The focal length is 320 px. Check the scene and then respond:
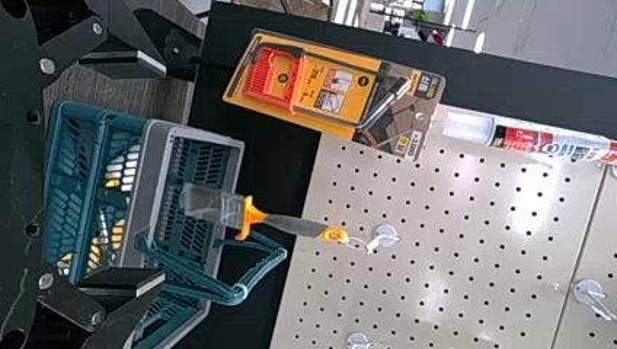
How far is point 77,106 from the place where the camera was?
374 millimetres

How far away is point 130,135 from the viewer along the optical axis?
1.148 ft

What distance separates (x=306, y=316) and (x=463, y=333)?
0.241 meters

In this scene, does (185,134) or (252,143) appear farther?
(252,143)

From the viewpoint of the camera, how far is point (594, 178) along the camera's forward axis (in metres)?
0.434

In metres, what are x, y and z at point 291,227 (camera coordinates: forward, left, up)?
(0.428, 0.023, -0.074)

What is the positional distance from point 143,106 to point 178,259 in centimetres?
29.3

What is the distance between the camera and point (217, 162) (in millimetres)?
534

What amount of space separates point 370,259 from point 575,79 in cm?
41.8

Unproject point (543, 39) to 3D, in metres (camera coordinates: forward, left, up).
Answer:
(2.231, -1.679, 0.958)

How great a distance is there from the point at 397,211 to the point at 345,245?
0.097m

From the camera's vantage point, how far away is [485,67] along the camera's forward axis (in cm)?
49.8

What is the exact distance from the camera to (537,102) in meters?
0.485

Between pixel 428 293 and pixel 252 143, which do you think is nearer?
pixel 428 293

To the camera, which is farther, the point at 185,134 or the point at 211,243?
the point at 211,243

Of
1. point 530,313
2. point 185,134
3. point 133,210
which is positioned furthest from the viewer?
point 530,313

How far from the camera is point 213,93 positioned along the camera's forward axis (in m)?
0.567

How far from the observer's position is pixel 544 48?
7.314 feet

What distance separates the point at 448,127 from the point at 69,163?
476mm

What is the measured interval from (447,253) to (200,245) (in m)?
0.394

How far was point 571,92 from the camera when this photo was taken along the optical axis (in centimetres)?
47.7

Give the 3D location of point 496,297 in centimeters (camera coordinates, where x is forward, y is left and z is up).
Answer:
(45.9, -27.7, -18.3)

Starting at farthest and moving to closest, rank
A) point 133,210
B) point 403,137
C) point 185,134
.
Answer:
point 403,137
point 185,134
point 133,210
